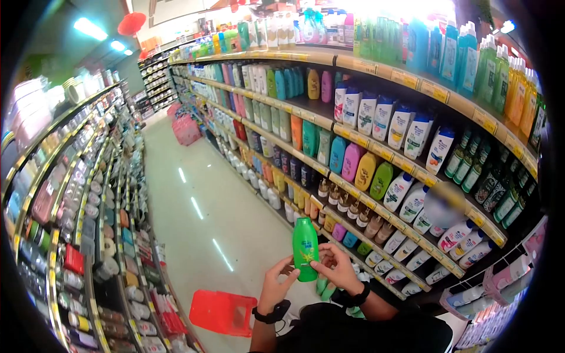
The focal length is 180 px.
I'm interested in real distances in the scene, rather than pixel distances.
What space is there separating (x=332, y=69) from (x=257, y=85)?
0.46 metres

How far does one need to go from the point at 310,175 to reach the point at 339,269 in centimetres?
76.9

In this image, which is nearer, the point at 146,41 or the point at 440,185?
the point at 440,185

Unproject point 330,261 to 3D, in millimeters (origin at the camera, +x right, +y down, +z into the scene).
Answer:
(139, 237, 408)

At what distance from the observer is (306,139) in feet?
3.08

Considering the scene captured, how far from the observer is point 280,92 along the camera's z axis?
35.37 inches

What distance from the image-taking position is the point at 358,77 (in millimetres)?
578

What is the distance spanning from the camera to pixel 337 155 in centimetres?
80.8

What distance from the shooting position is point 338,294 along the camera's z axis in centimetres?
37.0

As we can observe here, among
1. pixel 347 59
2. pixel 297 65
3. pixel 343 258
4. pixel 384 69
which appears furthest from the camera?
pixel 297 65

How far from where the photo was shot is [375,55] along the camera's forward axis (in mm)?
422

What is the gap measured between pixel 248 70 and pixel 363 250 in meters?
1.42

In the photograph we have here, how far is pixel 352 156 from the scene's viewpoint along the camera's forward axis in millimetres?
736

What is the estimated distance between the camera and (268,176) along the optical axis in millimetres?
1665

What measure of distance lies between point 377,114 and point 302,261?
1.718 feet

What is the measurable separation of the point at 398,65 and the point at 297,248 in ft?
2.20

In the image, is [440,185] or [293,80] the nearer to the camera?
[440,185]

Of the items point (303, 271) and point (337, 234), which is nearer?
point (303, 271)

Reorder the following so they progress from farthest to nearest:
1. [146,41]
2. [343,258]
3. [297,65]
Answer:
[146,41], [297,65], [343,258]

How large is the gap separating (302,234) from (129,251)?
153.3cm

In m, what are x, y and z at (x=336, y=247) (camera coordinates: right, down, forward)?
(0.140, 0.184, 0.385)

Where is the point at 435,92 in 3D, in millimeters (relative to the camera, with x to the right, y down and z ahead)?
(419, -204, 304)

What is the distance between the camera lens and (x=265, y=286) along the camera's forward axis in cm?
37.2
